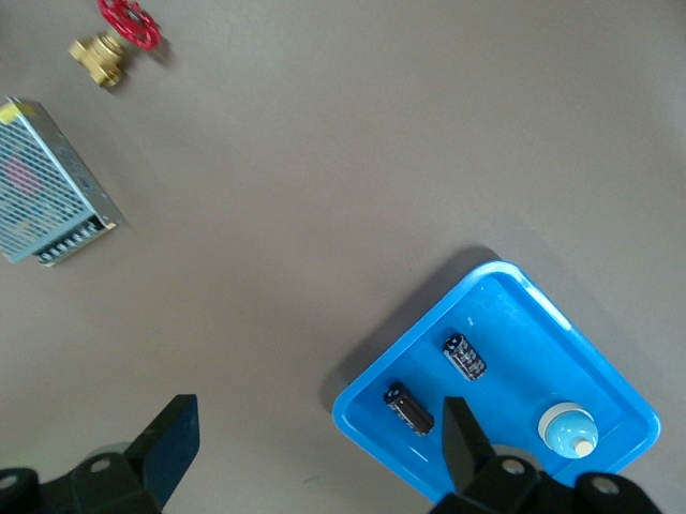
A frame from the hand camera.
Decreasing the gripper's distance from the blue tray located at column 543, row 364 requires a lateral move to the right.
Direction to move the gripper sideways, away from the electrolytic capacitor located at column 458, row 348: left.
